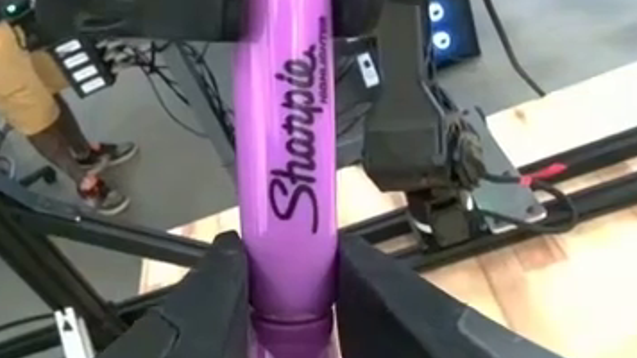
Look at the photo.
Where along the depth axis is the spot at pixel x=487, y=59, counting from the camera? -> ~223.9 centimeters.
Let me check the distance from the spot at pixel x=199, y=301 to the spot at pixel x=530, y=47. -> ~232.9 centimeters.
How far from the camera would you say the spot at pixel x=33, y=353 is? -> ~63.4 centimeters.
Camera distance of the spot at pixel x=208, y=280? -> ~8.3 centimeters.
What is the depth value of the spot at pixel x=199, y=301? -> ~7.6 centimeters.
How far back from the lens is the spot at pixel x=530, y=47? -> ~221.5 centimeters.
The spot at pixel x=117, y=20 to the spot at pixel x=208, y=280, how far? -> ~7.2 centimeters.
